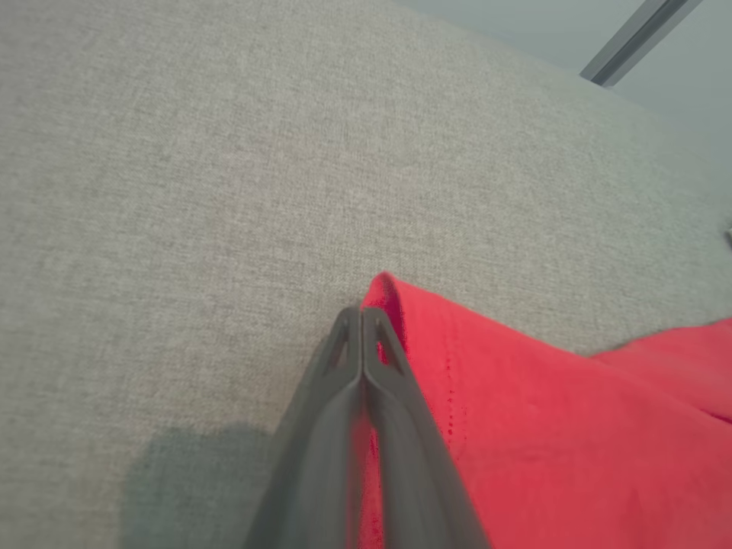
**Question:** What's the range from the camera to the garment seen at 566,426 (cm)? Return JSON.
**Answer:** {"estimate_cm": 11.8}

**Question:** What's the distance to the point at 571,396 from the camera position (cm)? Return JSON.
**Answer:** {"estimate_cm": 11.9}

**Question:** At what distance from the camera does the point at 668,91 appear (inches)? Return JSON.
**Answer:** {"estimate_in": 22.8}

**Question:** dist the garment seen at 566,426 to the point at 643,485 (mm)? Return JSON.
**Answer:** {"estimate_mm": 42}

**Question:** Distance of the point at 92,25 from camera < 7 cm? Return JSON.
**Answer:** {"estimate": false}

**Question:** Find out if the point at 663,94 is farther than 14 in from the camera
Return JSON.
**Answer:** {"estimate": true}

